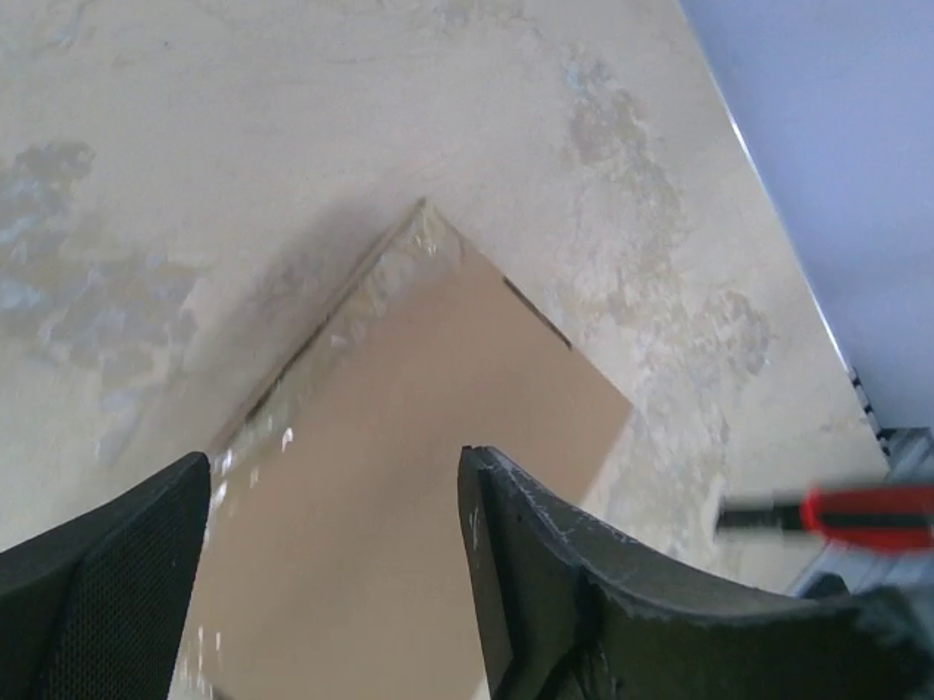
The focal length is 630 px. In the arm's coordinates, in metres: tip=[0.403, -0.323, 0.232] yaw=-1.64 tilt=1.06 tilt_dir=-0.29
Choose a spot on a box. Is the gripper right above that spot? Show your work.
Box: pixel (434, 369)
Where the gripper would land: (230, 458)
Gap right in the image ≈ 0.104 m
Gap up in the image ≈ 0.047 m
Image right, in the arm's axes = (cos(yaw), sin(yaw)) = (cos(-1.64), sin(-1.64)) = (-0.069, -0.998)
Image up, in the arm's axes = (-sin(yaw), cos(yaw)) = (0.998, -0.069)
Move = gap right × image right + gap up × image up = 0.104 × (-0.069, -0.998) + 0.047 × (0.998, -0.069) = (0.040, -0.107) m
Goal = tip + move = (0.403, -0.323) + (0.040, -0.107) = (0.443, -0.430) m
Distance to move = √(0.040² + (-0.107)²) = 0.114 m
Lined up (within 0.02 m)? 0.114 ≥ 0.02, so no
